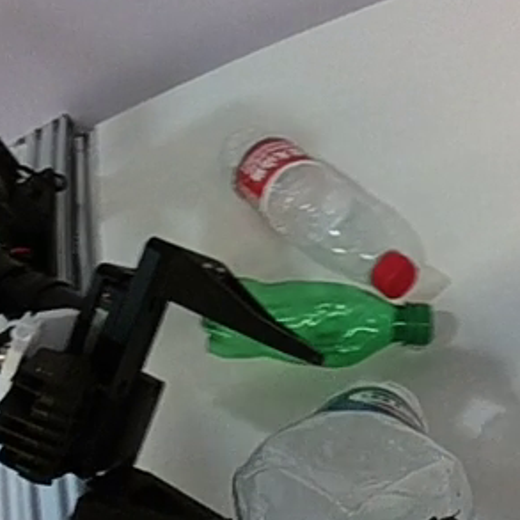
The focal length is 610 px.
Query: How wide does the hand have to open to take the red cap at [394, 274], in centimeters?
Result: About 3cm across.
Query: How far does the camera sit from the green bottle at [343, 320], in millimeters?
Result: 409mm, roughly.
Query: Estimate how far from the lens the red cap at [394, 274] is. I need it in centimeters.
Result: About 42cm.
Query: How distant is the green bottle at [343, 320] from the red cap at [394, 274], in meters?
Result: Around 0.05m.
